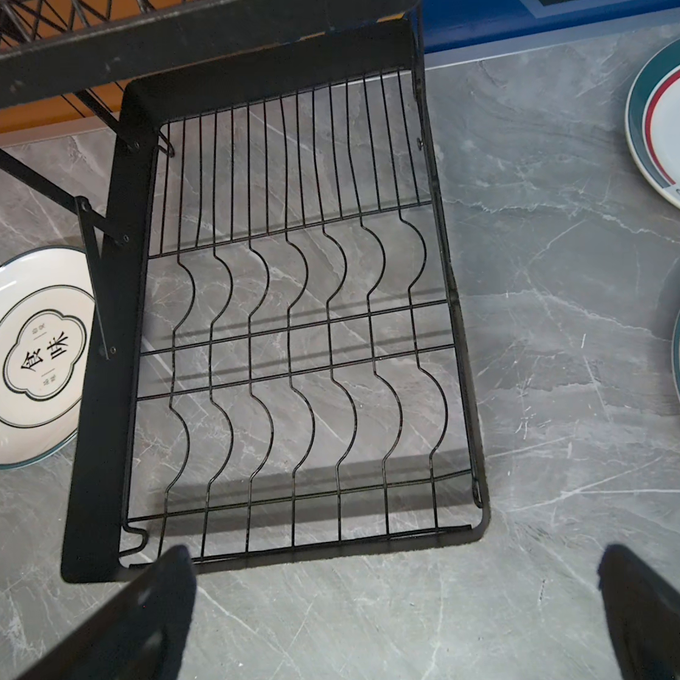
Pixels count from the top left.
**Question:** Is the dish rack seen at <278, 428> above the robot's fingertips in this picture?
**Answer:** Yes.

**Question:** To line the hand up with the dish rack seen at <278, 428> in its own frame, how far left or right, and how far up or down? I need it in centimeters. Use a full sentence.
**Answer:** The gripper should go 10.5 cm to the left and 13.6 cm down.

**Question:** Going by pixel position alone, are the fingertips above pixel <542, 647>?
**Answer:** Yes.

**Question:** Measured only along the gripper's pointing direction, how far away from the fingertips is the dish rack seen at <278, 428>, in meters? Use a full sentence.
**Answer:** The approach-axis offset between the TCP and the dish rack seen at <278, 428> is 0.218 m.

